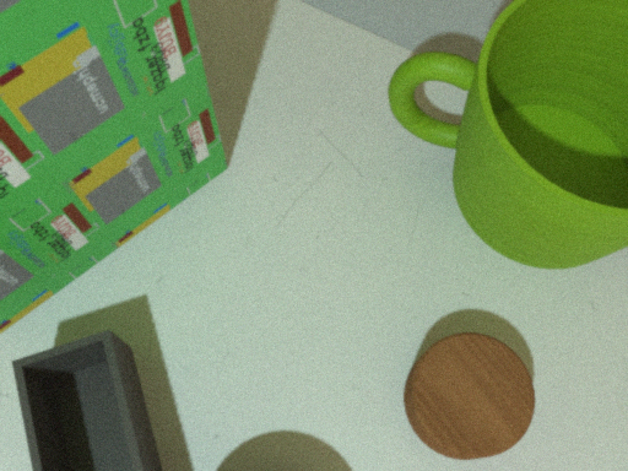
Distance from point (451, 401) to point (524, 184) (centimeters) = 7.8
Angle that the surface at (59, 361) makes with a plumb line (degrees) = 1
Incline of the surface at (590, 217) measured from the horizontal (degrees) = 88
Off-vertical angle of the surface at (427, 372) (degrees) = 90
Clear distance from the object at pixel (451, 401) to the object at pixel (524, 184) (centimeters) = 3.6
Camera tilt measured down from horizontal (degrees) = 70
